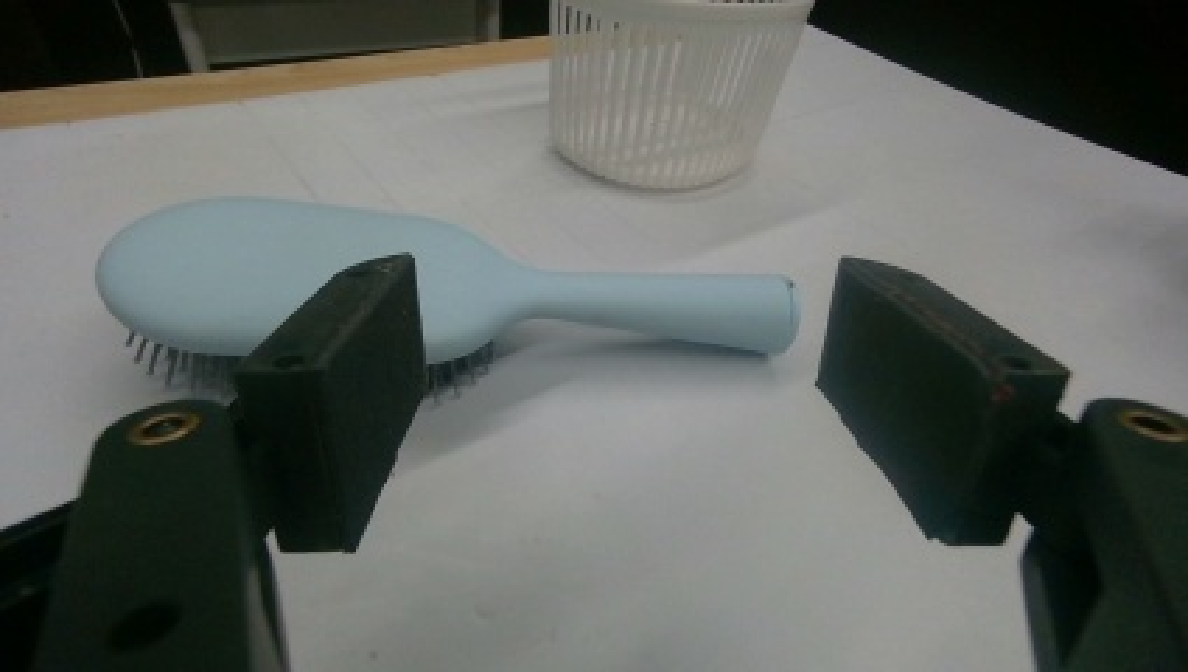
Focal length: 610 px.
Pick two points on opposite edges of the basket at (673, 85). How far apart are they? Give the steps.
Actual span ≈ 12.0 cm
Opposite edges: (550, 95), (777, 95)
Span in the image = 777 − 550 = 227 px
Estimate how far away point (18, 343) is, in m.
0.201
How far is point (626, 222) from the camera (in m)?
0.302
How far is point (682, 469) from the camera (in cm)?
19.7
